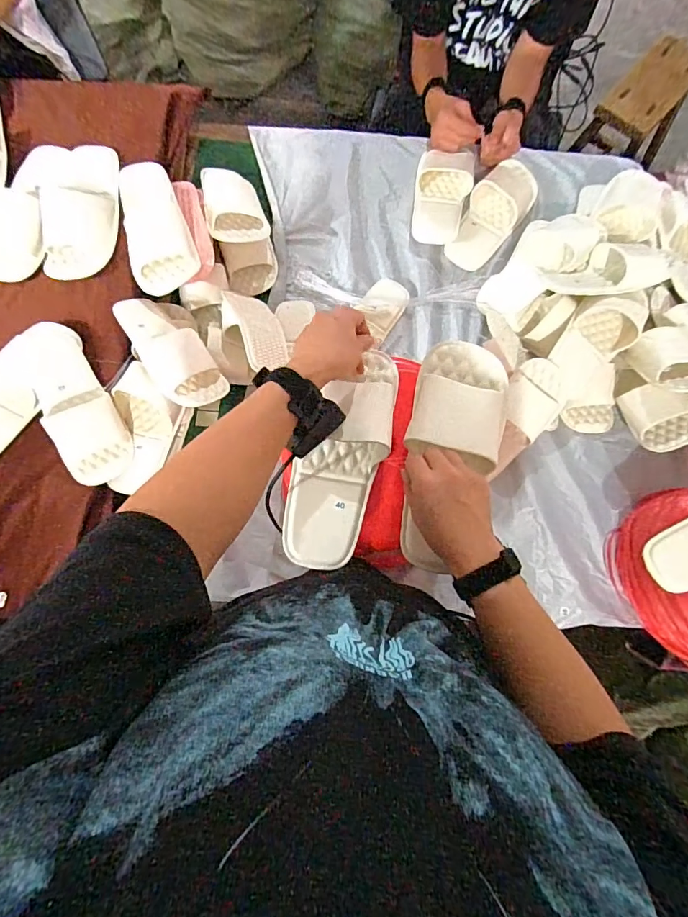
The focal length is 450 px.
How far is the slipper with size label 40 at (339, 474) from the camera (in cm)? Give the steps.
Edge pixels: (380, 352), (302, 568)
Physical span across the view ≈ 27.1 cm
Span in pixels = √((380 - 302)² + (568 - 352)²) = 230 px
Depth = focal length × physical span / span in pixels = 450 × 27.1 / 230 = 53.0 cm
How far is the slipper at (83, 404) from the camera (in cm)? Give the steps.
Edge pixels: (31, 326), (113, 480)
Physical span across the view ≈ 27.3 cm
Span in pixels = √((113 - 31)² + (480 - 326)²) = 174 px
Depth = focal length × physical span / span in pixels = 450 × 27.3 / 174 = 70.6 cm
